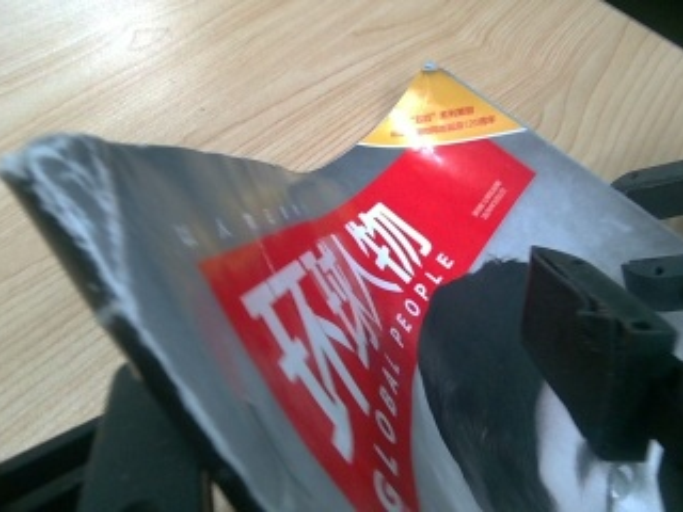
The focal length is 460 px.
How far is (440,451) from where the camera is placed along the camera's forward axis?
0.404ft

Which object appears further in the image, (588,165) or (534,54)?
(534,54)

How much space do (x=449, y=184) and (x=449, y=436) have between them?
9.8 cm

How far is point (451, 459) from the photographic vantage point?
12.3 centimetres

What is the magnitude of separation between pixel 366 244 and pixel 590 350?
0.320 feet

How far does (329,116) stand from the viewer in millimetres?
199

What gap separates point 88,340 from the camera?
140mm

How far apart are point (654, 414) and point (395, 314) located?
8.6 cm

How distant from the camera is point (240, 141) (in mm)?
185

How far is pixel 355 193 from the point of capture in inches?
6.93

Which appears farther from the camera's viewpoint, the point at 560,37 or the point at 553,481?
the point at 560,37

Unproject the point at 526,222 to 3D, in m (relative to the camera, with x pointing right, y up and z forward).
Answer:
(0.073, 0.013, 0.180)

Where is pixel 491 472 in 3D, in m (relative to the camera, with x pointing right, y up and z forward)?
(0.041, -0.059, 0.124)

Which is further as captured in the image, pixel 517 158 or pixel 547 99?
pixel 547 99

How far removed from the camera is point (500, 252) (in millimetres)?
174

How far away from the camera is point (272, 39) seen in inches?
8.53

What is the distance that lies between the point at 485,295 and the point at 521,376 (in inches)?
1.23

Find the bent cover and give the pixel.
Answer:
[336, 278]
